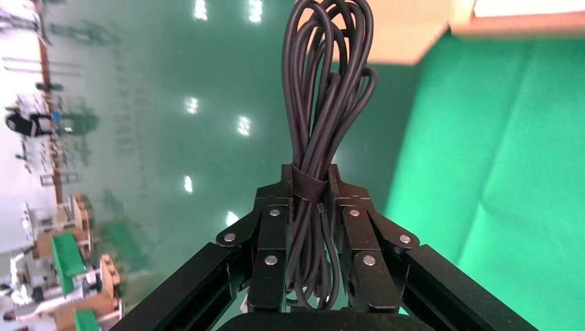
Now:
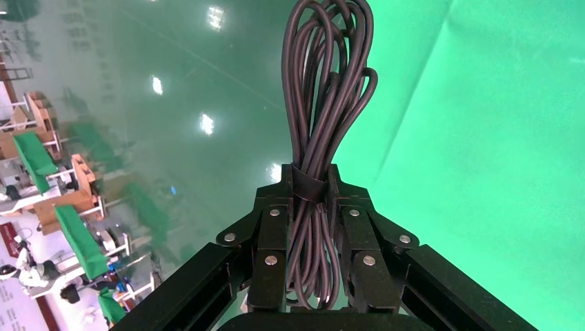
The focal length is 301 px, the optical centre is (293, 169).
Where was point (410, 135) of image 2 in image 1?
hidden
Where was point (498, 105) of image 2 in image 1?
[548, 281]
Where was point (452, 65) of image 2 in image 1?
[492, 237]
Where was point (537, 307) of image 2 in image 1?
out of view
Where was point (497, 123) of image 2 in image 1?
[552, 298]
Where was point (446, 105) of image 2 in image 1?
[493, 273]
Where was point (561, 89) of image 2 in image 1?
out of view
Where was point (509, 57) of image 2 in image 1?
[548, 237]
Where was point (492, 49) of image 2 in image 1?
[529, 227]
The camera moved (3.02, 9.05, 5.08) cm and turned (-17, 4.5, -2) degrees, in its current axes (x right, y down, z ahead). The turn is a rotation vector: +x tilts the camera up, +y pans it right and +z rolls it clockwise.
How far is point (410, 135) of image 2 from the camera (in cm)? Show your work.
Same point in image 1: hidden, so can't triangulate
Estimated depth ~ 36.5 cm
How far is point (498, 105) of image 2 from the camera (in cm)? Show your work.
Same point in image 1: (548, 281)
Lens distortion: small
Without the rotation = (548, 281) rotated by (17, -4.5, 2) degrees = (494, 191)
Disparity in y = 191 - 105 = 86 px
Pixels from centre = 191 - 169 = 22 px
Depth = (focal length * move down - pixels from centre * move ahead) / disparity = (301 * 9.05 - 22 * 5.08) / 86 = (2724.05 - 111.76) / 86 = 2612.29 / 86 = 30.4 cm
